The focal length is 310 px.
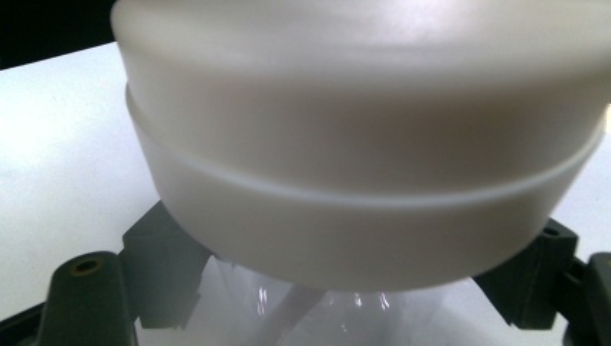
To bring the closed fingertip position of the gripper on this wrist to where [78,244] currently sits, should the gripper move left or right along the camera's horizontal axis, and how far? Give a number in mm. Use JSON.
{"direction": "left", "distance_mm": 117}

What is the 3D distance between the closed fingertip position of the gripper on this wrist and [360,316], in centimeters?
4.9

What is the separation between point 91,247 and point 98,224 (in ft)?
0.048

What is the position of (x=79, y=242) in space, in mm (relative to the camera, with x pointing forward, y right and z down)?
(150, -108, 33)

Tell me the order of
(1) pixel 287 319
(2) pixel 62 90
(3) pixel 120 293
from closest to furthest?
(3) pixel 120 293
(1) pixel 287 319
(2) pixel 62 90

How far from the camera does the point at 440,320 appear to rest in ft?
0.390

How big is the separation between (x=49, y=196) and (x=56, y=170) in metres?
0.024

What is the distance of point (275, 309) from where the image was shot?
0.122 metres

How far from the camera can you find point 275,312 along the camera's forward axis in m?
0.122

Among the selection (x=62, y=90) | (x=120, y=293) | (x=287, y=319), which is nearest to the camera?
(x=120, y=293)

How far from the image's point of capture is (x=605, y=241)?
14.4cm

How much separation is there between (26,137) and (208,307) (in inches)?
7.87

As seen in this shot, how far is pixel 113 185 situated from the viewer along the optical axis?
180 mm

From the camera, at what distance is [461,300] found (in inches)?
4.90

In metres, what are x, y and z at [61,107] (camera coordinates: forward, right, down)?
(0.250, -0.196, -0.054)

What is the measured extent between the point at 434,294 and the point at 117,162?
19.3cm

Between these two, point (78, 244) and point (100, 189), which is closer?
point (78, 244)

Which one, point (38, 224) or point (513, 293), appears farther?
point (38, 224)

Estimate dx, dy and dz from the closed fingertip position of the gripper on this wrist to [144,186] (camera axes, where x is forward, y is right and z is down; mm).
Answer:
(67, -101, -1)

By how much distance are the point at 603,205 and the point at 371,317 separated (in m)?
0.141

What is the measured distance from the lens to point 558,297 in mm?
72

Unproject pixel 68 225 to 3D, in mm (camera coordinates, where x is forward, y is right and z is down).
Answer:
(158, -120, 26)

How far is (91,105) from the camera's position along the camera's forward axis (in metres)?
0.252

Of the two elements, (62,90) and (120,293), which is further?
(62,90)

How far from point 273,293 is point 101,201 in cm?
11.3

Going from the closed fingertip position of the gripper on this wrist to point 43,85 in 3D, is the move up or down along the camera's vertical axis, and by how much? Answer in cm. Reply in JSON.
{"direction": "up", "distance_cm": 8.8}

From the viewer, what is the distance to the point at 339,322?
4.70 inches
